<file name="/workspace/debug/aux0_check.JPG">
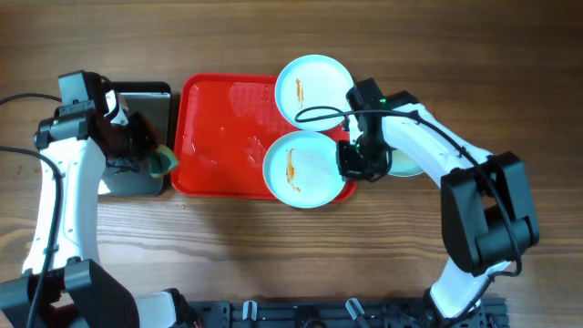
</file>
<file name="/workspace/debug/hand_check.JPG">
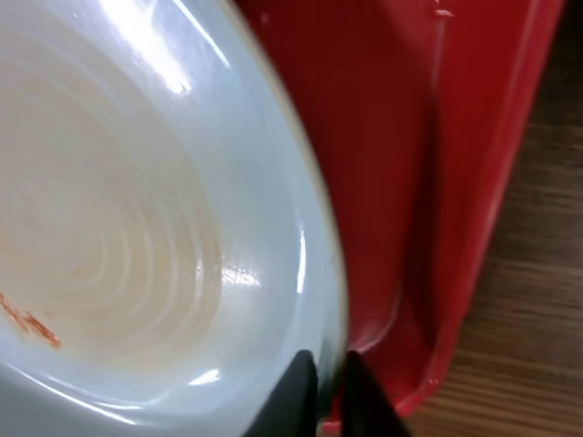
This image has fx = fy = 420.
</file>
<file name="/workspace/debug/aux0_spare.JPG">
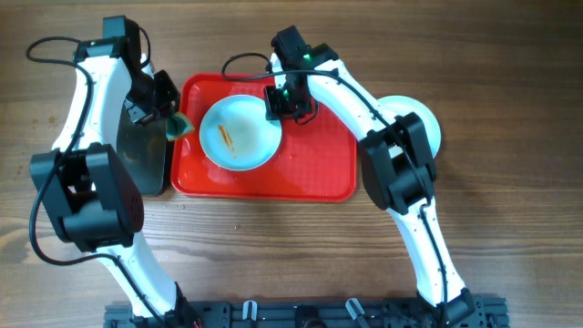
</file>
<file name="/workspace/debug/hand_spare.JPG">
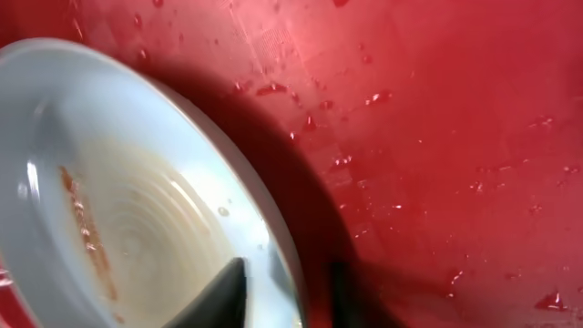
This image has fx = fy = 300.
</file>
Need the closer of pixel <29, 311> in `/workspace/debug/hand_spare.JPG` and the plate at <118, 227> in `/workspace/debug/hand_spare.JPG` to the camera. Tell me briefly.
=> The nearer one is the plate at <118, 227> in `/workspace/debug/hand_spare.JPG`.
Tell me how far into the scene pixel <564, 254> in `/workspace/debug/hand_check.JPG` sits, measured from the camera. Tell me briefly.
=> Looks like 0.089 metres.
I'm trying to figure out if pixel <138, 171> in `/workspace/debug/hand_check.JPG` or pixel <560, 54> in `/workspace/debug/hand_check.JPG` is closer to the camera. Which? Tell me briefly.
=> I'd say pixel <560, 54> in `/workspace/debug/hand_check.JPG`.
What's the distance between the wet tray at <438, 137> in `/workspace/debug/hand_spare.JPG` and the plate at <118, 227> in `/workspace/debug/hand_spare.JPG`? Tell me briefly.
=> Estimated: 0.131 metres.
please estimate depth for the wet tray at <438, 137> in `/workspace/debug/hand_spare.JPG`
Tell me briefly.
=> Maybe 0.074 metres.
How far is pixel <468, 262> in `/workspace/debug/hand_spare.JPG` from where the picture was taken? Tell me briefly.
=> It's about 0.080 metres away.
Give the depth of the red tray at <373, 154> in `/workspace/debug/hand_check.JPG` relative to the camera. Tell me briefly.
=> 0.090 metres.
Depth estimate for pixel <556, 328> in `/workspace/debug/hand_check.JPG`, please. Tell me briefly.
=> Maybe 0.100 metres.
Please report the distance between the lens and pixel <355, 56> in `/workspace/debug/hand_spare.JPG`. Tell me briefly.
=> It's roughly 0.077 metres from the lens.
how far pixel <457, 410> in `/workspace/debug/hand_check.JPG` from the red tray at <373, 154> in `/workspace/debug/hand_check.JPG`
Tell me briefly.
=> It comes to 0.093 metres.
